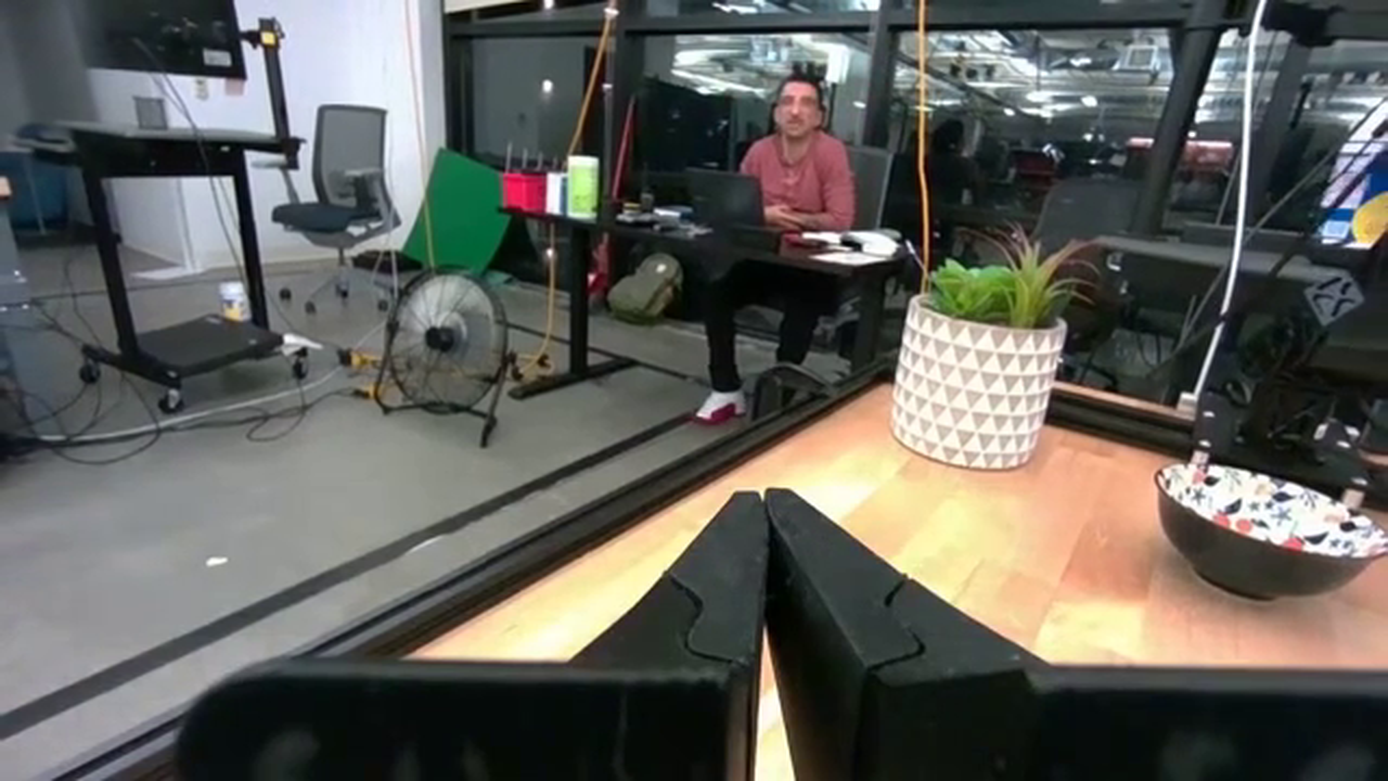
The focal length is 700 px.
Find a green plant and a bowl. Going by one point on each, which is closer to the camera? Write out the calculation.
Green plant: pixel (1013, 293), depth ≈ 58.3 cm
Bowl: pixel (1261, 552), depth ≈ 40.5 cm
Comparison: 40.5 < 58.3
Answer: bowl
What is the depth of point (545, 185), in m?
2.432
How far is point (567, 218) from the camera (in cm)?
238.3
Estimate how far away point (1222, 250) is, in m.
1.078
